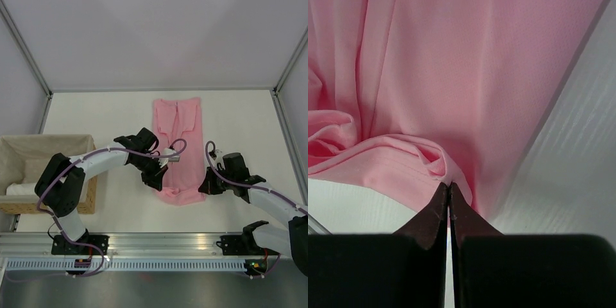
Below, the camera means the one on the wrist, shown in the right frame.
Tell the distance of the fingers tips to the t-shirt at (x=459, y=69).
I'd put it at 0.074 metres.

